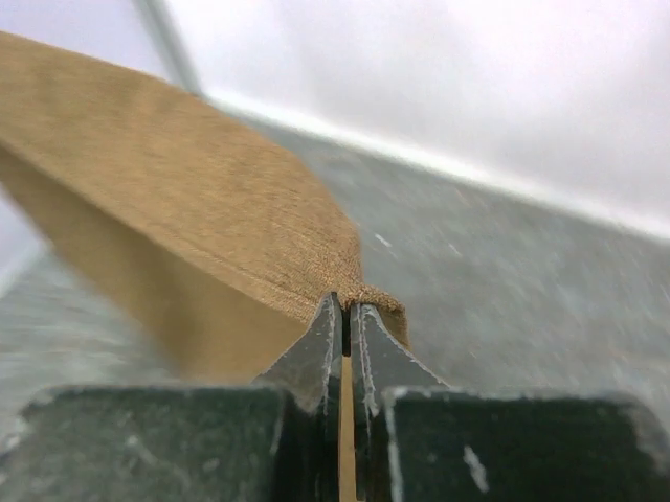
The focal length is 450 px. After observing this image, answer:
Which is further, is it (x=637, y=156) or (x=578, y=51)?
(x=637, y=156)

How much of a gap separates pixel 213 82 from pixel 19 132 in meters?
0.686

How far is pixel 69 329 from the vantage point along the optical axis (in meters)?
0.608

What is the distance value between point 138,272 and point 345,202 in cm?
45.3

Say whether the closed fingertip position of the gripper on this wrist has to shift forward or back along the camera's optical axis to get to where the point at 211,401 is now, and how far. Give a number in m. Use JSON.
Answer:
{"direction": "back", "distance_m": 0.115}

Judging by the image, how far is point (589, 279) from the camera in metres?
0.534

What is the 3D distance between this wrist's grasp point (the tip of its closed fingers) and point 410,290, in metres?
0.425

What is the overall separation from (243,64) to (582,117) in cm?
54.6

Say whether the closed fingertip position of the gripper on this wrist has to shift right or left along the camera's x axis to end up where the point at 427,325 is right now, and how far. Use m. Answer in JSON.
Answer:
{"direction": "right", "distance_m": 0.105}

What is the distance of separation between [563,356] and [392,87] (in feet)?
1.385

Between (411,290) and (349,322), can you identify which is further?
(411,290)

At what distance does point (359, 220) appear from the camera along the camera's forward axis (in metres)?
0.647

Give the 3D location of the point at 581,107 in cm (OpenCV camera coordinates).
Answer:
(28.9, -16.9, 51.6)

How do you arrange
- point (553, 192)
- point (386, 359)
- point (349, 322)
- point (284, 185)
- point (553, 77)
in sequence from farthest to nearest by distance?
point (553, 192) → point (553, 77) → point (284, 185) → point (349, 322) → point (386, 359)

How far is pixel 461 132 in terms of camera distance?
2.084 ft

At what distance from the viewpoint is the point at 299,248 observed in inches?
6.82

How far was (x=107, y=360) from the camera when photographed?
0.570 m

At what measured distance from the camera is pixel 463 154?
0.662 meters

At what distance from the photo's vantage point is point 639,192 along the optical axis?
55.1cm

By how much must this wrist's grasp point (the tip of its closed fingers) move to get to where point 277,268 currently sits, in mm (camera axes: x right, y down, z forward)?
(-26, -11, 24)

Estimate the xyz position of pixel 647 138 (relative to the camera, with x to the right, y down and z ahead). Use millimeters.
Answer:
(358, -129, 500)

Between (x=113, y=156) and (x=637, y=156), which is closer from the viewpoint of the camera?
(x=113, y=156)

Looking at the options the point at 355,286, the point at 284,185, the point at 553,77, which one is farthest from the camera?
the point at 553,77

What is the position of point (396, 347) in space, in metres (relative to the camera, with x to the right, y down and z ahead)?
(0.013, 0.021, 0.097)

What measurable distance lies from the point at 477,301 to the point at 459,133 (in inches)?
9.87

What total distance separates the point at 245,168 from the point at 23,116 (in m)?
0.132

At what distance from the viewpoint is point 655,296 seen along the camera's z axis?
507 mm
